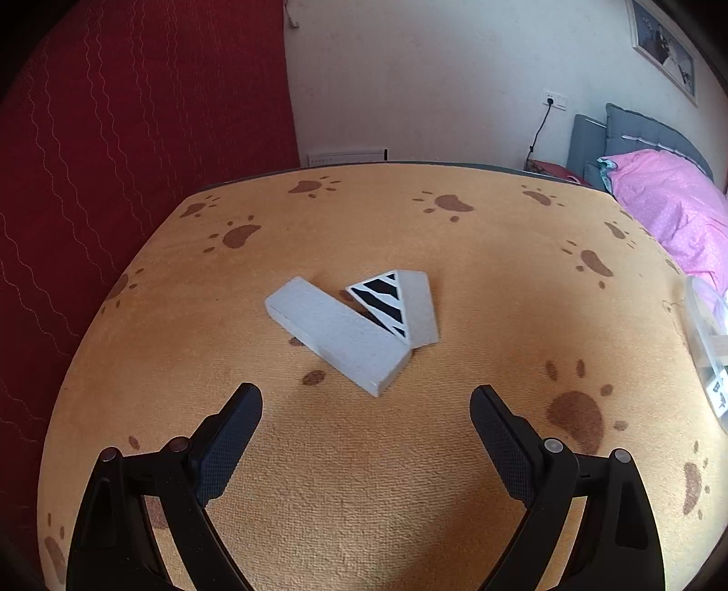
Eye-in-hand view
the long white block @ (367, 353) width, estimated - 0.03 m
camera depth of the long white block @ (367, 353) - 0.14 m
